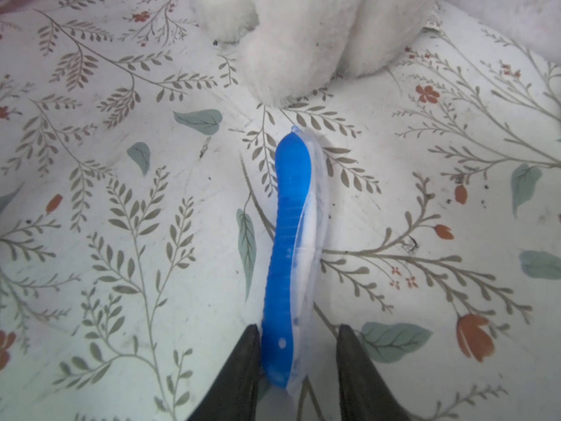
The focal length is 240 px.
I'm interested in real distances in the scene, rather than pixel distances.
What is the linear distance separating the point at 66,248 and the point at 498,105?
0.25 m

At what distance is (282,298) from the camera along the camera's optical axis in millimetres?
91

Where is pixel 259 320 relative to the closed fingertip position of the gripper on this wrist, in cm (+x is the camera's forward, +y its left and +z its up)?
(0.9, 1.7, 0.4)

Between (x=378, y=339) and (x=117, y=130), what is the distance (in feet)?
0.59

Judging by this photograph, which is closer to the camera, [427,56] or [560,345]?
[560,345]

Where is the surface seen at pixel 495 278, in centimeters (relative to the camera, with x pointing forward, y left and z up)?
(10.0, -9.9, -2.9)

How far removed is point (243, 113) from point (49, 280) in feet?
0.41

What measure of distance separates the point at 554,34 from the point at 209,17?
0.813ft

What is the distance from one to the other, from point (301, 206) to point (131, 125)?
0.12 m

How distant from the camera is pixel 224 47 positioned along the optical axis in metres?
0.17

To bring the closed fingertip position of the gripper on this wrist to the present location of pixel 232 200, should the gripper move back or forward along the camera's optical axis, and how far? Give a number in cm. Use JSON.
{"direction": "forward", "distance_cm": 3.1}

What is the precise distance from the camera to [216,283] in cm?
11.2

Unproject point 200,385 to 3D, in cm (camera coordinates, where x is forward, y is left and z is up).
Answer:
(9.8, 3.2, -6.6)

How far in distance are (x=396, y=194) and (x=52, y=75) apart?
0.788 ft

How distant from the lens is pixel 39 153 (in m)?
0.15

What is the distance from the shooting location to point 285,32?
10.9cm

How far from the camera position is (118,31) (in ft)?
0.62

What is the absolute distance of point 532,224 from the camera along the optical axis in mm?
107

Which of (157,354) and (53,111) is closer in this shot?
(157,354)

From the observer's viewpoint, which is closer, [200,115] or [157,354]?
[157,354]

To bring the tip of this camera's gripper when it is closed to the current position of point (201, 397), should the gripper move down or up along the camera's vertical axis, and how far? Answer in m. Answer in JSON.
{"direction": "down", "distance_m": 0.020}

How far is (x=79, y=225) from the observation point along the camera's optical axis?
130mm

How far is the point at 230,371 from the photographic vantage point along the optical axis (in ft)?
0.24

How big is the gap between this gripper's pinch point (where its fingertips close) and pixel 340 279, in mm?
30

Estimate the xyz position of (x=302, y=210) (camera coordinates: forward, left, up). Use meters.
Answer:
(0.100, -0.010, 0.000)
